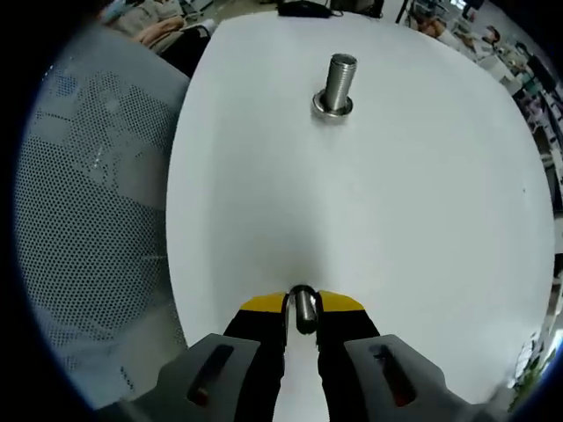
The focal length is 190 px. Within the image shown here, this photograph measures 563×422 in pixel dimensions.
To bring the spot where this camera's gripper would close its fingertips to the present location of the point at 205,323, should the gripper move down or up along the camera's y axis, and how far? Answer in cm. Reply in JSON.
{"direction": "down", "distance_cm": 4.1}

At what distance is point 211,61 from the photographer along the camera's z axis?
0.615 ft

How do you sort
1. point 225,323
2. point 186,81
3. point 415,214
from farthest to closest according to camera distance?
point 186,81
point 415,214
point 225,323

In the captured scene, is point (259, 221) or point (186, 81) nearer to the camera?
point (259, 221)

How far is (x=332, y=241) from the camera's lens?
14.0 cm

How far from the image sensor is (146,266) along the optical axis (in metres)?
0.141

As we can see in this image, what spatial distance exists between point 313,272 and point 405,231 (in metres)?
0.087

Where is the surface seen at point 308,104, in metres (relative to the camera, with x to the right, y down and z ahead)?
(0.014, -0.108, 0.166)

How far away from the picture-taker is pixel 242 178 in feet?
0.489

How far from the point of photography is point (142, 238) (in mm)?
142

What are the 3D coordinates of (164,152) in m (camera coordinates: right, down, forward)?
(-0.153, -0.069, 0.173)

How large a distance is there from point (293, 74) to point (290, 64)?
0.024 m

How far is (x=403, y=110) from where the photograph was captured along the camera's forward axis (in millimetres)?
170

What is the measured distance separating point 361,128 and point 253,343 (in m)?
0.186

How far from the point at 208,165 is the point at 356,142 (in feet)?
0.450

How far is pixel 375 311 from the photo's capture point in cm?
12.9

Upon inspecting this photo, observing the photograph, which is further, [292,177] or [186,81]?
[186,81]

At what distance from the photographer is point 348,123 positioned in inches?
6.38

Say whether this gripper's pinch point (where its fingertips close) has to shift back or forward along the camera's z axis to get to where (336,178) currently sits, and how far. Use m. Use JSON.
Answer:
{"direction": "forward", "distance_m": 0.022}

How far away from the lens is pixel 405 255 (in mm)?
138

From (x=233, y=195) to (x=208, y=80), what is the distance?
0.560 ft

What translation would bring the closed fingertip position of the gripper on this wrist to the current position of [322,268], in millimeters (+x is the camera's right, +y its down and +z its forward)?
(10, -12, 8)

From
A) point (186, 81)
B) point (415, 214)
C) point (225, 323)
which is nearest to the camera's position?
point (225, 323)

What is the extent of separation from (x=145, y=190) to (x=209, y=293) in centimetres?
12.9

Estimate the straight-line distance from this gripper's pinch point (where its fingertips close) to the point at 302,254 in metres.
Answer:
0.025

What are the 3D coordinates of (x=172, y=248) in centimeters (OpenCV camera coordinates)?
(-10.6, 3.3, 13.6)

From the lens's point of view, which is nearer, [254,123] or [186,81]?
[254,123]
